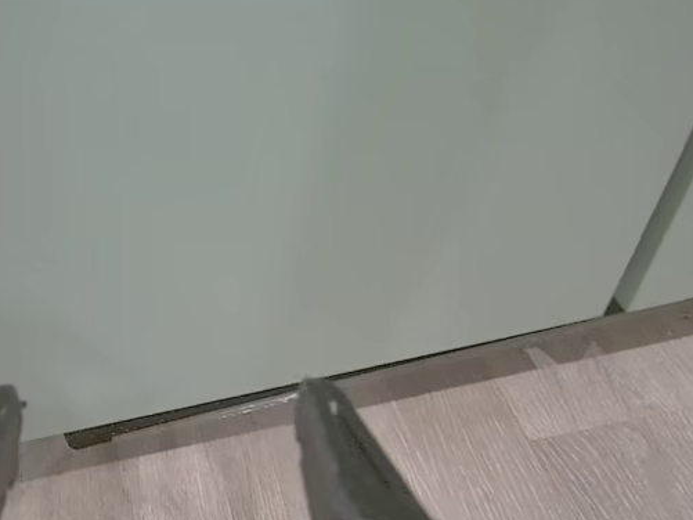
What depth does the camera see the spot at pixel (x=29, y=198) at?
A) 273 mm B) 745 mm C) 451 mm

A

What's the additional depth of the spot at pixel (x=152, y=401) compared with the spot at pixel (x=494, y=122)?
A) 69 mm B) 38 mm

A

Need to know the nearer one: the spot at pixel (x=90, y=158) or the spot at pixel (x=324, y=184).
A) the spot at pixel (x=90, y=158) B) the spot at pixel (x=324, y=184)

A

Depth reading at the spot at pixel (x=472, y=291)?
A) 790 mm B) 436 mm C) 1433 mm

B

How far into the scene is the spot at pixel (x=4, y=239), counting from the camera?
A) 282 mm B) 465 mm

A

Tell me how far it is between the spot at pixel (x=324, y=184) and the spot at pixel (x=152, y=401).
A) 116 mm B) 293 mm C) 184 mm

C

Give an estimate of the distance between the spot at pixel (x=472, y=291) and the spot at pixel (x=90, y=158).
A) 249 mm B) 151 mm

A

